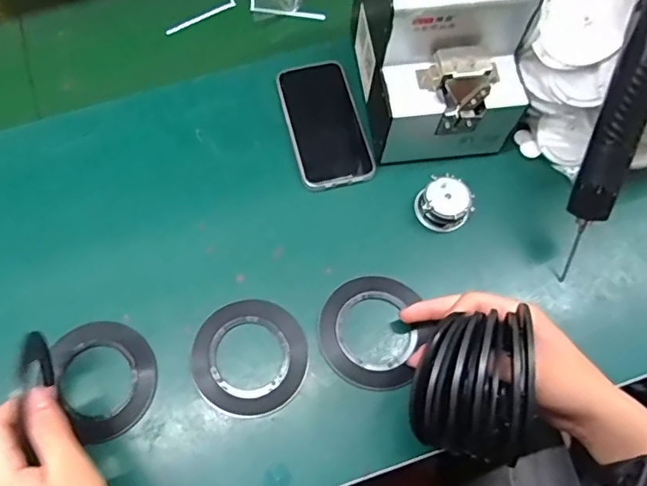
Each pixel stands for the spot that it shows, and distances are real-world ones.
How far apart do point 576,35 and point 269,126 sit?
0.286m

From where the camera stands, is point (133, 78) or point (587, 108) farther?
point (133, 78)

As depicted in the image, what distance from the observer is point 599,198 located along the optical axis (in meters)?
0.457

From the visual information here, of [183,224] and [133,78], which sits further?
[133,78]

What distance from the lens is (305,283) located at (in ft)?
1.586

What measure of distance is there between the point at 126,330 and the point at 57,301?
0.076 meters

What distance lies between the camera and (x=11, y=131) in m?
0.529

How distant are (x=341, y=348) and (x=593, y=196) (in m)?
0.245

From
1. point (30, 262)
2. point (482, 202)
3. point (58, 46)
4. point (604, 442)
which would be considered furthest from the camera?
point (58, 46)

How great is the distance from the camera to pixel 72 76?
1.964ft

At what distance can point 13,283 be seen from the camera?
473mm

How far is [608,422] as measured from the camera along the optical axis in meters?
0.389

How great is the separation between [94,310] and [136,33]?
35.8 cm

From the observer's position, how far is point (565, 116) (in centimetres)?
52.0

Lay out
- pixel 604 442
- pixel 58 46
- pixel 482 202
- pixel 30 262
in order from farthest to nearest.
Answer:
pixel 58 46 > pixel 482 202 > pixel 30 262 > pixel 604 442

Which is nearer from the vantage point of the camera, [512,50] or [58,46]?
[512,50]

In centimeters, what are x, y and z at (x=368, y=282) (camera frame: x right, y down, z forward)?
(3.9, 3.7, 48.9)

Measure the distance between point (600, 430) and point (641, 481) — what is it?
0.044 metres

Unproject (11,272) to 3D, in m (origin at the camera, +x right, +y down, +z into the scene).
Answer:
(-0.302, 0.028, 0.477)

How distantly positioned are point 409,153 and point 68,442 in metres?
0.387

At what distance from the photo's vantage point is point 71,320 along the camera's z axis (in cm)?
45.6

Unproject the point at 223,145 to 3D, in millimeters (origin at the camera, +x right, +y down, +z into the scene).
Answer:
(-107, -101, 541)

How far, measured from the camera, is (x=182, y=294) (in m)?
0.478
